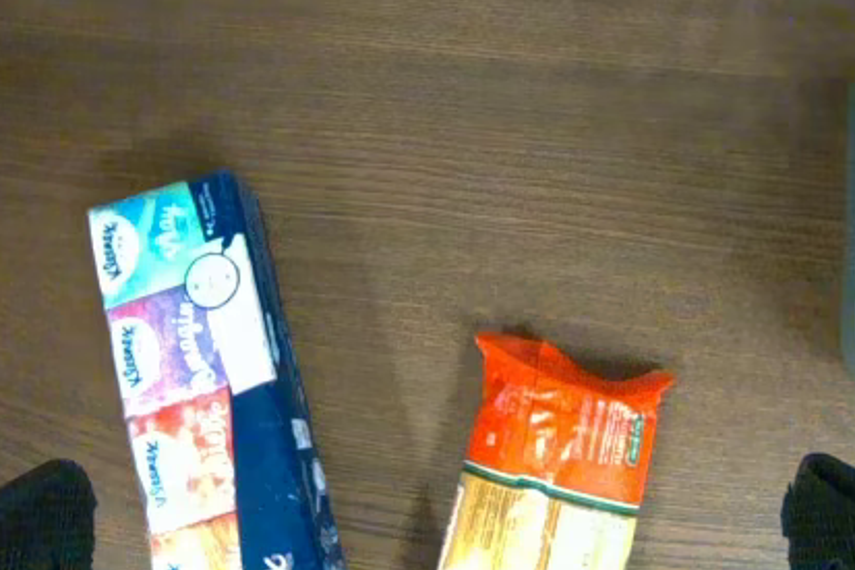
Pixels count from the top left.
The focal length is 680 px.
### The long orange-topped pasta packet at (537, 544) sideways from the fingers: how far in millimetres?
right: 35

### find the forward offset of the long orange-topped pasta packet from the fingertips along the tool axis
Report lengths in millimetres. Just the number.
142

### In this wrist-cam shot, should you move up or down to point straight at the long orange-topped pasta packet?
down

